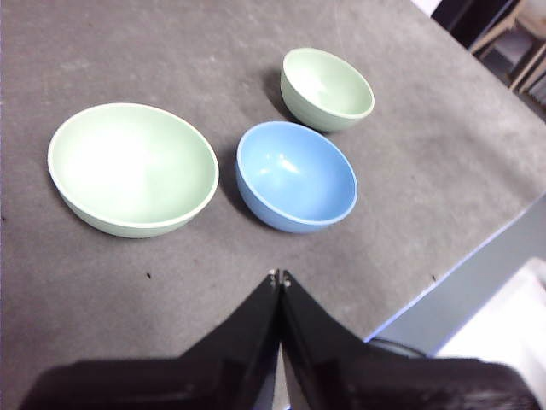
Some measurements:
which of the spot at x=411, y=143 and the spot at x=404, y=303 does the camera see from farther away
spot at x=411, y=143
Is the spot at x=246, y=326 out past 3.7 cm from the camera? (Y/N)
Y.
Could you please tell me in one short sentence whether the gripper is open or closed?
The gripper appears to be closed.
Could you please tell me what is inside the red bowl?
No bowl is red; the closest is blue, and it's empty.
How much is the distance from the blue bowl at x=296, y=175 to the spot at x=246, y=326 (centimeters)? No need to be exact.
38
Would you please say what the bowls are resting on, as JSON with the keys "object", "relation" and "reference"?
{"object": "bowls", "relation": "on", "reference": "dark grey-brown tabletop"}
distance from camera to the blue bowl at x=296, y=175 (centimeters)? No need to be exact.
46
